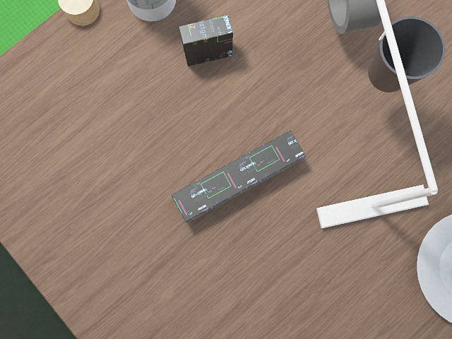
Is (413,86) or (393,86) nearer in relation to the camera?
(393,86)

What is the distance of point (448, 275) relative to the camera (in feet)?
2.35

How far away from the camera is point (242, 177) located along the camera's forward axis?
2.303ft

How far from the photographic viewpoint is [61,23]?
780mm

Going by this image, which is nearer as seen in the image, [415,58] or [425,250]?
[415,58]

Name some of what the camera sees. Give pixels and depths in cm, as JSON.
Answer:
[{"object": "cup", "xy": [413, 51], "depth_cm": 62.1}]

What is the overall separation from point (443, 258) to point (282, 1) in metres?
0.46

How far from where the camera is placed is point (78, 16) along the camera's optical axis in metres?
0.75

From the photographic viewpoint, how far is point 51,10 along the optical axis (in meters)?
1.57

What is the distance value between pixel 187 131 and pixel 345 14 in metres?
0.29

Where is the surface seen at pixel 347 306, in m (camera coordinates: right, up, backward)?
(0.174, -0.197, -0.715)

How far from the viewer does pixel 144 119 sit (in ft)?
2.48

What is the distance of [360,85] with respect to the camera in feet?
2.51

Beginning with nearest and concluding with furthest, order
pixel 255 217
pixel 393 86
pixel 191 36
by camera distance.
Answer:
pixel 393 86 → pixel 191 36 → pixel 255 217

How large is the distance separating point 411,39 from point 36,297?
2.786 feet

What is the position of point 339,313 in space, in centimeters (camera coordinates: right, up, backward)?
(16.2, -20.6, -71.4)

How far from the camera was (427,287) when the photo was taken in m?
0.71

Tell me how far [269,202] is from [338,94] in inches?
7.73
